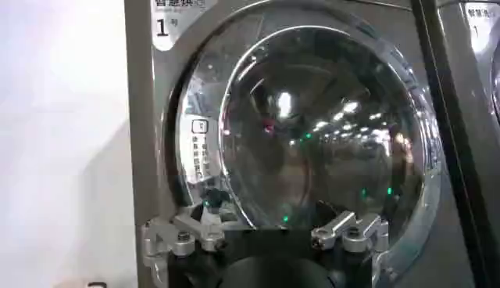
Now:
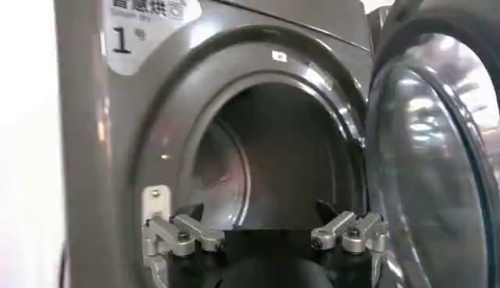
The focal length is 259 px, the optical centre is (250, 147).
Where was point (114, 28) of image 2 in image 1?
[157, 20]
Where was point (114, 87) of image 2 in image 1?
[157, 61]
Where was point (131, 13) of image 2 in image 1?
[168, 9]
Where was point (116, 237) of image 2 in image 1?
[160, 162]
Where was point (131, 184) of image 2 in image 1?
[170, 126]
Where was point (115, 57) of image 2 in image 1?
[158, 39]
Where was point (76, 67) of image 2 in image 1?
[136, 50]
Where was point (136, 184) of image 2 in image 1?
[174, 127]
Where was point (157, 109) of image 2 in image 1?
[188, 73]
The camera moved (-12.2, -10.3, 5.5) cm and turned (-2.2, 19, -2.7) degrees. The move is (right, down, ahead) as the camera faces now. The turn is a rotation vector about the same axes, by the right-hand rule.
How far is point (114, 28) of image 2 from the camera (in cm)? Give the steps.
Match in image 1: (157, 20)
Lens distortion: small
Corrected for the turn = (157, 20) rotated by (2.2, -19, 2.7) degrees = (47, -28)
Disparity in x = 47 − 114 = -67 px
Pixels from centre = 47 − 250 = -203 px
Depth = (focal length × move right − pixels from centre × move ahead) / disparity = (259 × (-12.2) − (-203) × 5.5) / (-67) = (-3159.8 − (-1116.5)) / (-67) = -2043.3 / (-67) = 30.5 cm
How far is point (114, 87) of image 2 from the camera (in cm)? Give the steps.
Match in image 1: (157, 61)
Lens distortion: small
Corrected for the turn = (157, 61) rotated by (2.2, -19, 2.7) degrees = (45, 23)
Disparity in x = 45 − 114 = -69 px
Pixels from centre = 45 − 250 = -205 px
Depth = (focal length × move right − pixels from centre × move ahead) / disparity = (259 × (-12.2) − (-205) × 5.5) / (-69) = (-3159.8 − (-1127.5)) / (-69) = -2032.3 / (-69) = 29.5 cm
